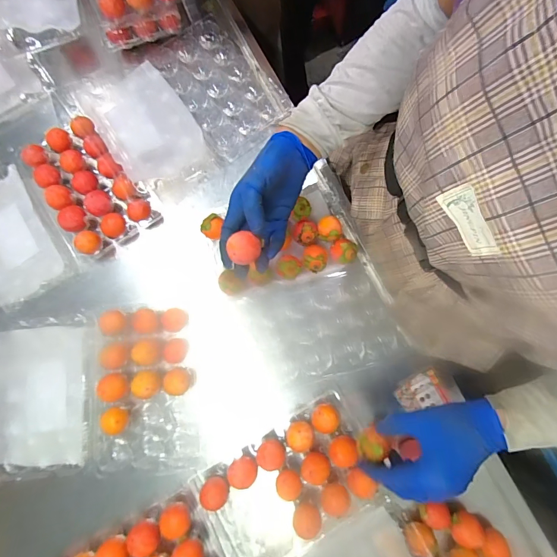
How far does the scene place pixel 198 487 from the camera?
1.730 feet

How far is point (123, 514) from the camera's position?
55.5 cm

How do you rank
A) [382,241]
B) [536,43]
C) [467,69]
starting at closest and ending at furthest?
[536,43] → [467,69] → [382,241]

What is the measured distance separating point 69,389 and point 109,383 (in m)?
0.08

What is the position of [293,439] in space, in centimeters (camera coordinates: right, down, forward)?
(2.2, 21.3, 49.7)

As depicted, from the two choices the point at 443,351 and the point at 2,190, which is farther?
the point at 2,190

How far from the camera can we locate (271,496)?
0.55 metres

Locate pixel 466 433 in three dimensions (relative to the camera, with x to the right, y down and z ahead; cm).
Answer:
(19.9, 16.1, 38.6)

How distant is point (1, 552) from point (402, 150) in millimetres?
785

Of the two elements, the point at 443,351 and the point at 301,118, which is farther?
the point at 443,351

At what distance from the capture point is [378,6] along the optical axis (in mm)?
1239

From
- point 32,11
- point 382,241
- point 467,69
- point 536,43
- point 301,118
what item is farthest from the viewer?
point 32,11

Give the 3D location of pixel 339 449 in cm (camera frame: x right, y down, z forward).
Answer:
(8.3, 22.6, 49.5)

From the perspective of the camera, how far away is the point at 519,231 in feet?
0.71

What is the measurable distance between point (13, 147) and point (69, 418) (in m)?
0.45

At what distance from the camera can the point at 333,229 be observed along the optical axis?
20.81 inches

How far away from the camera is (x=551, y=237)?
20.4cm

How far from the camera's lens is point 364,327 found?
494 millimetres

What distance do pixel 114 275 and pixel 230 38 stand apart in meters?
0.44

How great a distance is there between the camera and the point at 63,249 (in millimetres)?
562

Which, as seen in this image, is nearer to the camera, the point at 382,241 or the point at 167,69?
the point at 382,241

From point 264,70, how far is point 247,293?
0.38 metres

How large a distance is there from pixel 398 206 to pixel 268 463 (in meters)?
0.37
